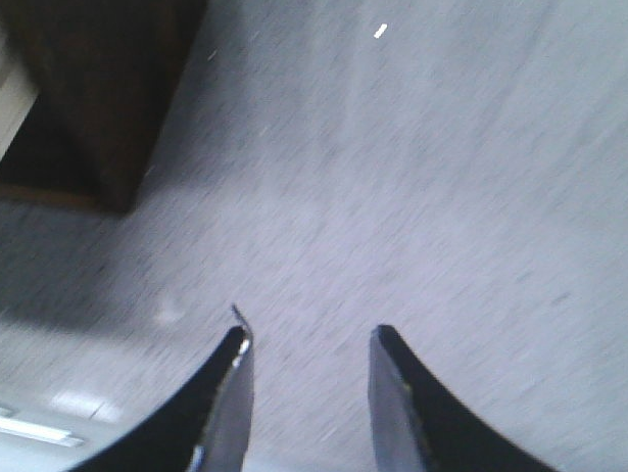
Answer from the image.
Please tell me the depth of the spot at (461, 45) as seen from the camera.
roughly 465 millimeters

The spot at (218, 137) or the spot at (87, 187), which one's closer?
the spot at (87, 187)

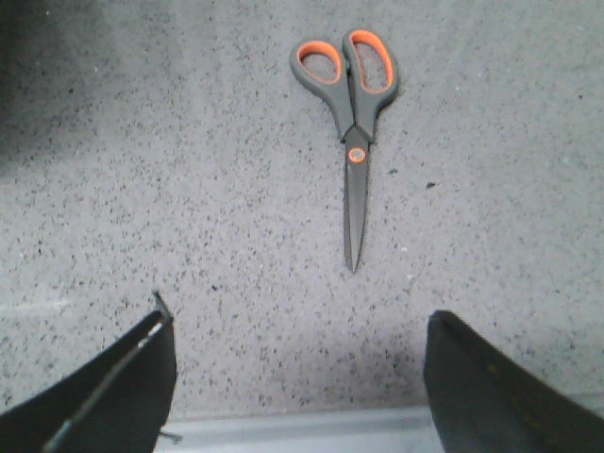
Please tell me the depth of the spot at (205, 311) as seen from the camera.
roughly 259 millimeters

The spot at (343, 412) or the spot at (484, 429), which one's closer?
the spot at (484, 429)

